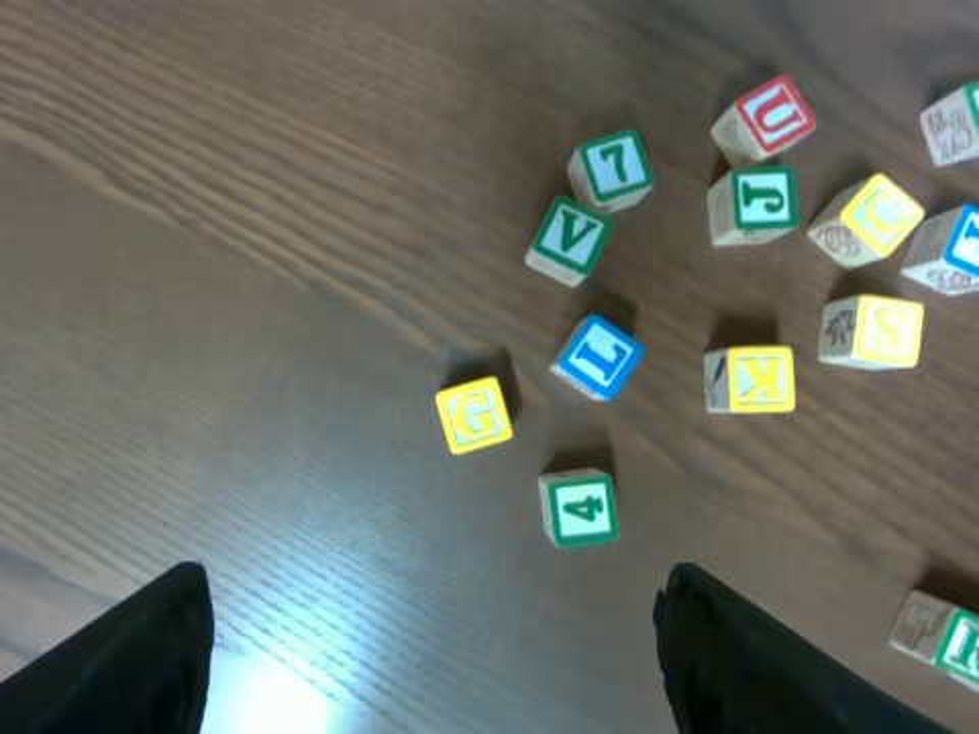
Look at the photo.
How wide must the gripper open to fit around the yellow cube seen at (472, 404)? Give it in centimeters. I'd say 2.9 cm.
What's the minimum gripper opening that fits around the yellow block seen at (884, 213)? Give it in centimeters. Maybe 3.0 cm.
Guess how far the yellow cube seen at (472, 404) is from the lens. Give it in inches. Maybe 12.2 in.
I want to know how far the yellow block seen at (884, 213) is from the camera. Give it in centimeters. Somewhere near 30.9 cm.
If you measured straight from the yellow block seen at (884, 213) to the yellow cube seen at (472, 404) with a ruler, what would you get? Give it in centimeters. Roughly 21.4 cm.
